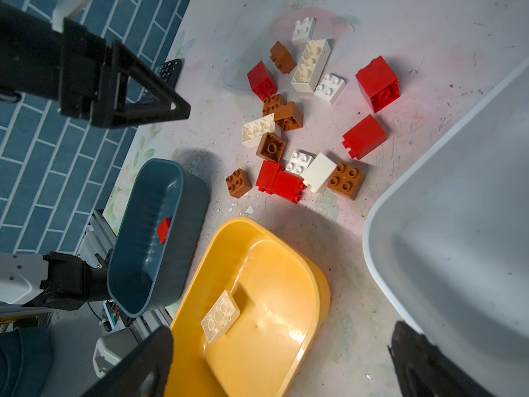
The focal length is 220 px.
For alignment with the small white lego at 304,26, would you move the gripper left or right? The small white lego at 304,26? right.
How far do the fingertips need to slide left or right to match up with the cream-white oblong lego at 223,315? That's 7.3 centimeters left.
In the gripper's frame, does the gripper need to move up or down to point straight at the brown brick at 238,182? The gripper should go down.
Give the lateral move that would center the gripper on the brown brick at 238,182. 5.7 centimeters left, roughly.
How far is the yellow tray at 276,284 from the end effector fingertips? 20.8 centimeters from the fingertips.
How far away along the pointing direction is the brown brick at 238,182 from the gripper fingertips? Roughly 26.4 centimeters ahead of the tips.
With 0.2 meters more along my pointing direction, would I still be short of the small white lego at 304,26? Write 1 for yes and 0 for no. 1
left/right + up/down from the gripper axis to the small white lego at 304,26 You'd move 4.9 centimeters right and 16.8 centimeters up.
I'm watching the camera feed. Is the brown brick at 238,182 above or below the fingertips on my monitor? In the 2D image, the brown brick at 238,182 is above the fingertips.
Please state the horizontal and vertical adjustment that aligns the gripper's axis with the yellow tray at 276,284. Move 0.1 centimeters right and 13.3 centimeters down.
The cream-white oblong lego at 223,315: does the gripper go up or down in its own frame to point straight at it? The gripper should go down.
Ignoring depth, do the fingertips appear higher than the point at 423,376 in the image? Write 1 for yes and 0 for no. 1.
